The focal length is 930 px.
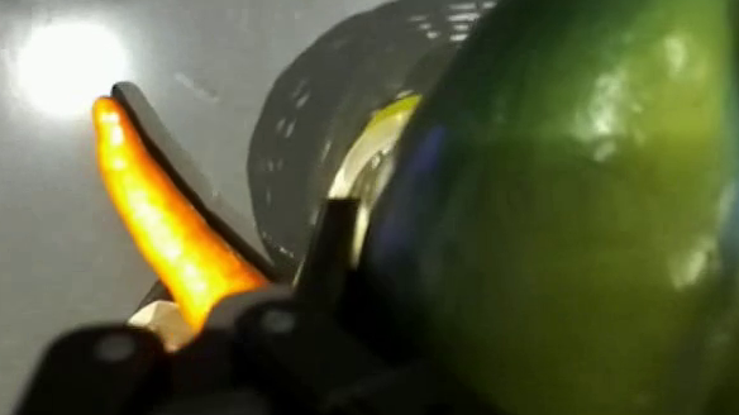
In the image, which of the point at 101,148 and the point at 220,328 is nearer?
the point at 220,328

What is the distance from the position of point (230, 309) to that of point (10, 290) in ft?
1.015

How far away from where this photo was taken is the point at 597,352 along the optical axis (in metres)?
0.110

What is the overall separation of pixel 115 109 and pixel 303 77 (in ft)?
0.235

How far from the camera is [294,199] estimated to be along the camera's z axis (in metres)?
0.385

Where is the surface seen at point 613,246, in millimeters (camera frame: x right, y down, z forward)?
(29, 5, 110)

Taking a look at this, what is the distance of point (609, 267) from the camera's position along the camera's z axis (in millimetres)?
110

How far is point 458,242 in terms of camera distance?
0.117m

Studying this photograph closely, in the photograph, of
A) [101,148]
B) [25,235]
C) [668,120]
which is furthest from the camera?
[25,235]

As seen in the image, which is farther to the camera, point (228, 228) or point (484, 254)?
point (228, 228)

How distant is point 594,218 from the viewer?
0.362 ft

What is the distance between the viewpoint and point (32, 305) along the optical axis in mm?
405

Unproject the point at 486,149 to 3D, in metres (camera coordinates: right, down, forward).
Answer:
(0.015, -0.007, 0.116)

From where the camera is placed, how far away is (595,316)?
110 mm

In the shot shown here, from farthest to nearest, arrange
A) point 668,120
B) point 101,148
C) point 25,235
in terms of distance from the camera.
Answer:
point 25,235
point 101,148
point 668,120

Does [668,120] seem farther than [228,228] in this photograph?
No

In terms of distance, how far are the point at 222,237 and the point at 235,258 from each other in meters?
0.025

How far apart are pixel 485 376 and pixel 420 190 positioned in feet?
0.083

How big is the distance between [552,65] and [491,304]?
0.031m

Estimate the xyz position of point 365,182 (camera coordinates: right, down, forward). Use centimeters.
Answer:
(-0.1, -0.8, 30.3)

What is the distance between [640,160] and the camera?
110mm

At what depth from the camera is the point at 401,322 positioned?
12.1cm

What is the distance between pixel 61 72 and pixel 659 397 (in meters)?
0.312
